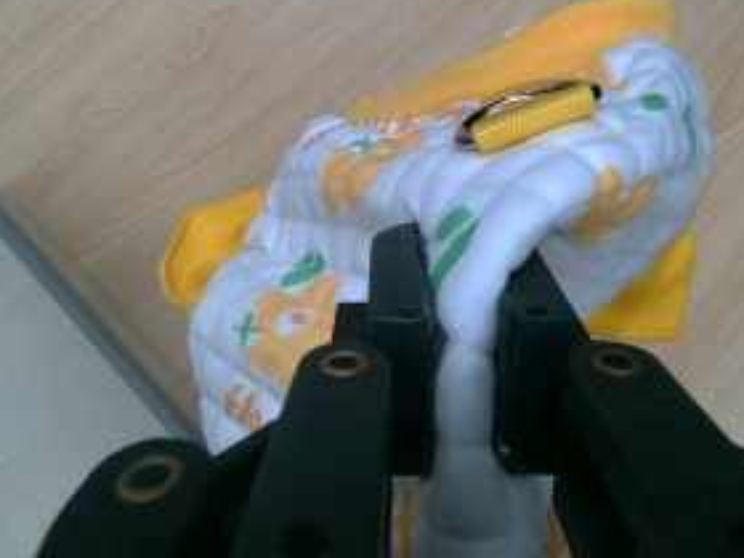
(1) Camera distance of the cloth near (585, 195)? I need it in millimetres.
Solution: 92 mm
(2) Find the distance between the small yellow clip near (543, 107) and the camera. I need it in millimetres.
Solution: 100 mm
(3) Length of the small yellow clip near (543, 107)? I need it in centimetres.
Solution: 2.7 cm
